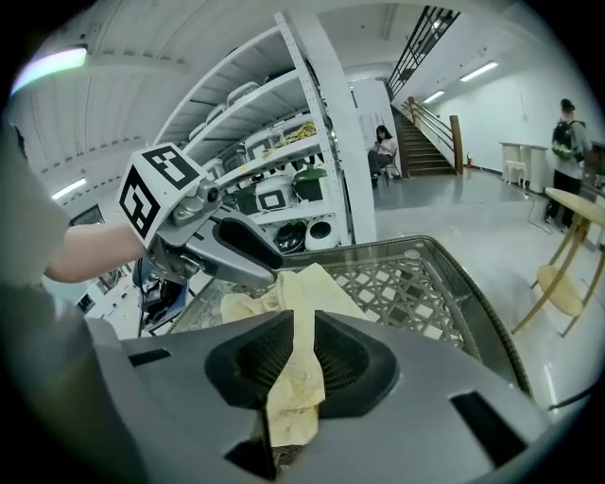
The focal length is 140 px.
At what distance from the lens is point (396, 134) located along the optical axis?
212.7cm

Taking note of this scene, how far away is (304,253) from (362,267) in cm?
15.7

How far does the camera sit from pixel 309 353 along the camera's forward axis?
154 mm

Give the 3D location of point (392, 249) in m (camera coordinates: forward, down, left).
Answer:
(0.300, 0.017, -0.204)

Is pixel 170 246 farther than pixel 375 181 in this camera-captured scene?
No

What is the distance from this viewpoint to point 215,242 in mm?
135

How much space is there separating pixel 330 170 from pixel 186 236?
81.5cm

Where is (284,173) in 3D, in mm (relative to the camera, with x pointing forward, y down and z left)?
(1482, -753, 223)

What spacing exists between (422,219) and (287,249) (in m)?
1.472

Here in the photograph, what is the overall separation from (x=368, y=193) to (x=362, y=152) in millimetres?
348

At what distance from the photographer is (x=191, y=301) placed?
324 mm

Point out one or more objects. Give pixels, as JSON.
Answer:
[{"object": "pants", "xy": [295, 378]}]

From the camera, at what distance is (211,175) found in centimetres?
118.9

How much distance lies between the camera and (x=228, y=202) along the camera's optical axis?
4.428ft

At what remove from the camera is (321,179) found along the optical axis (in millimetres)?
881

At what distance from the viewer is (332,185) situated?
815 mm

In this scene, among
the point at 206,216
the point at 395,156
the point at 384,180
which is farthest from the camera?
the point at 384,180

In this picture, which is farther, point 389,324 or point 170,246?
point 389,324
